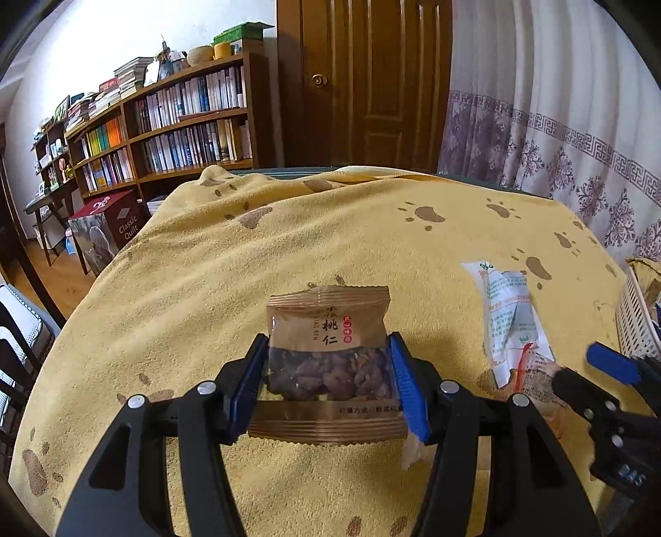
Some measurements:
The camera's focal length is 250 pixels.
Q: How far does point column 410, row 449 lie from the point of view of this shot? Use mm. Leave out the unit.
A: 120
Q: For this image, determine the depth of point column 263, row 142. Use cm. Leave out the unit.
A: 105.7
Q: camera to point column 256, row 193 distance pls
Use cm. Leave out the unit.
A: 30.4
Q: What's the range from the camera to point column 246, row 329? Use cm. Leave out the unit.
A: 17.9
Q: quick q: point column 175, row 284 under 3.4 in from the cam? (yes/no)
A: No
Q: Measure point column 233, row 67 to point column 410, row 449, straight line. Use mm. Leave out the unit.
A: 1308
